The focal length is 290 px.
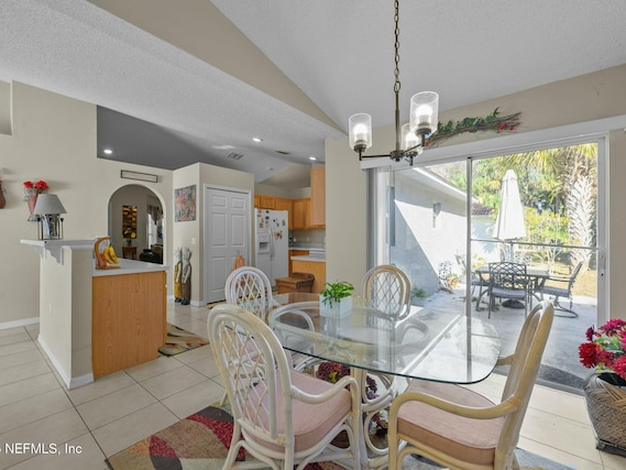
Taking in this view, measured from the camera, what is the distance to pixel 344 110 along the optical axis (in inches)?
130

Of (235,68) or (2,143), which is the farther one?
(2,143)

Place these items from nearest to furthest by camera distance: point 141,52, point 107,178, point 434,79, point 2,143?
point 141,52 → point 434,79 → point 2,143 → point 107,178

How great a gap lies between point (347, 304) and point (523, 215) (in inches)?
74.5

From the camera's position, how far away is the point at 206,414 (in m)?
2.04

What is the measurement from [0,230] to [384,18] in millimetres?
5323

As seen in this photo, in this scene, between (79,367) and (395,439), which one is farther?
(79,367)

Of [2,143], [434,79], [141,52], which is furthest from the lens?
[2,143]

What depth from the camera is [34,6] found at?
1.74m

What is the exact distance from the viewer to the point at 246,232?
5864 millimetres

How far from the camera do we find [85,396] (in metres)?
2.26

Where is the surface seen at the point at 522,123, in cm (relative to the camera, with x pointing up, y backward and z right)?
(97, -252, 182)

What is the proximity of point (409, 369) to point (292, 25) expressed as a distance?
2.76 m

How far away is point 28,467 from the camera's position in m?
1.59

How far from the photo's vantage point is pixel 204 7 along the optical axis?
7.43ft

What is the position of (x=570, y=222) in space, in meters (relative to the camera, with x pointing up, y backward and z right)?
(0.10, -2.42, 2.15)

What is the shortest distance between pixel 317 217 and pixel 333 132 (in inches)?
59.1

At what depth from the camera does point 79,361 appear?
2.41 m

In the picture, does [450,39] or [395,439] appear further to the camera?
[450,39]

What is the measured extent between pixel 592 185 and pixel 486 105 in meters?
1.09

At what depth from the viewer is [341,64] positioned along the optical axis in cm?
274

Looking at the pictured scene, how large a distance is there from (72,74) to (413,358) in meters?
3.42

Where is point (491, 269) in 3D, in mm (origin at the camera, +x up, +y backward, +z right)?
(-331, -2805, 1724)
